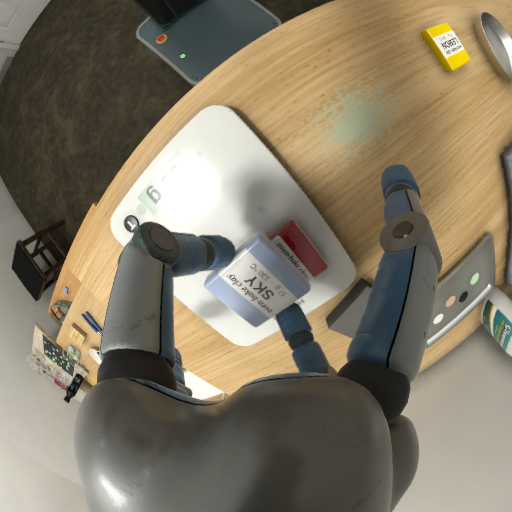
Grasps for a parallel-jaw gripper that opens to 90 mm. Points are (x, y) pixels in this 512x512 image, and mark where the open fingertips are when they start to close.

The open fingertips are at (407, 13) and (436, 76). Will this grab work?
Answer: No

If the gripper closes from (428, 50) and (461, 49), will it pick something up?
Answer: Yes

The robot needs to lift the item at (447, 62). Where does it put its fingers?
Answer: [[432, 18], [457, 78]]

